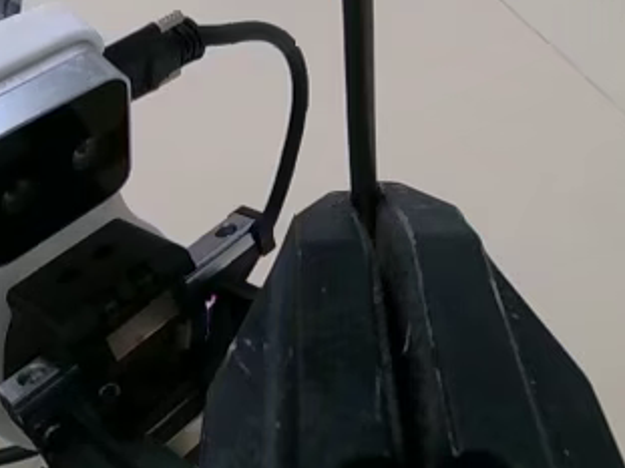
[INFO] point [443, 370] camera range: 6.5 centimetres
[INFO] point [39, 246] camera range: 19.7 centimetres
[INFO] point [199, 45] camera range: 20.3 centimetres
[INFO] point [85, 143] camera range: 17.8 centimetres
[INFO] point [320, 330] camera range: 6.7 centimetres
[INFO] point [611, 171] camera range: 43.7 centimetres
